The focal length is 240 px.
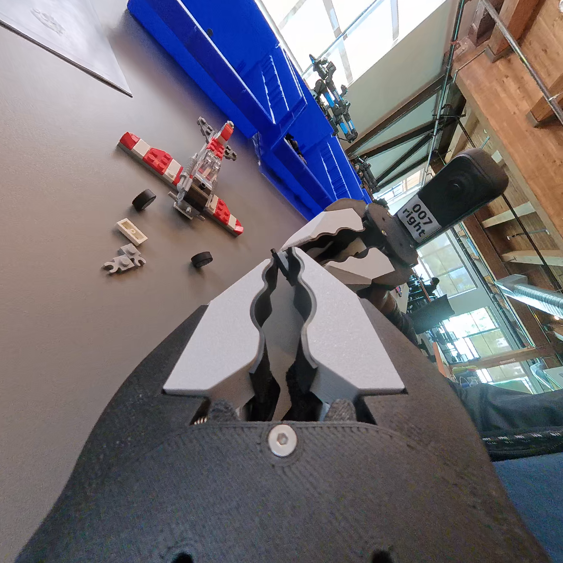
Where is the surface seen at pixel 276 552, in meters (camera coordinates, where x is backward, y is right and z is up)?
(-0.037, -0.001, -0.043)

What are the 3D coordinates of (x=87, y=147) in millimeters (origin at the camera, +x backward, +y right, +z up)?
(-148, -121, 84)

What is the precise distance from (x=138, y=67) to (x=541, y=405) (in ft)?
1.812

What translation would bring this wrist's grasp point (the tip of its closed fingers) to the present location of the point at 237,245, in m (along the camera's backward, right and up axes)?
(-0.081, -0.044, 0.020)

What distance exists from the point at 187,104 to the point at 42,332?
0.291 metres

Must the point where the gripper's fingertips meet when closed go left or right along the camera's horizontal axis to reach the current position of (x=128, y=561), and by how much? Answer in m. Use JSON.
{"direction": "left", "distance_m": 0.024}

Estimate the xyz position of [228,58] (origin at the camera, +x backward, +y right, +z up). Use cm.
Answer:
(-49.3, -11.1, 46.6)

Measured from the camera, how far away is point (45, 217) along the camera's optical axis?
113 millimetres

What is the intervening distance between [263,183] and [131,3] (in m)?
0.227

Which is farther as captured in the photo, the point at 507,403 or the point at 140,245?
the point at 507,403

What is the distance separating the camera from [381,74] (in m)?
3.750

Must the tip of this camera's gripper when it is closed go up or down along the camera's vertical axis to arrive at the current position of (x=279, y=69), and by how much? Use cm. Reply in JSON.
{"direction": "up", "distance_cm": 37.4}

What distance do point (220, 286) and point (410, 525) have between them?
16.8 centimetres

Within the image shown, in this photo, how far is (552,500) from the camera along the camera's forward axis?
174 mm

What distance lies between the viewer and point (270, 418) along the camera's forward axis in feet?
0.558

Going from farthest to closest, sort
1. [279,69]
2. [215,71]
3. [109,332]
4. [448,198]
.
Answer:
1. [279,69]
2. [215,71]
3. [448,198]
4. [109,332]

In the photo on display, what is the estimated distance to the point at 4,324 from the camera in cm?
8.8

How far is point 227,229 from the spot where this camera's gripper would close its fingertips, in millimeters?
98

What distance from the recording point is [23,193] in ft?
0.362

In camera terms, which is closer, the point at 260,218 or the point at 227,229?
the point at 227,229

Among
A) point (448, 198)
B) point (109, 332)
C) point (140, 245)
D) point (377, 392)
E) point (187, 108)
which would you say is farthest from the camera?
point (187, 108)

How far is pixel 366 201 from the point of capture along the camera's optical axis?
2.370 feet

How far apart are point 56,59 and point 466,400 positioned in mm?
526

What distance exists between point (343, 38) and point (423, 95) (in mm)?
2520

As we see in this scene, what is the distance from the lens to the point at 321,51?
304.9 cm

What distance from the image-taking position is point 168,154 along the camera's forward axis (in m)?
0.192

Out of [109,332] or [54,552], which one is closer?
[54,552]
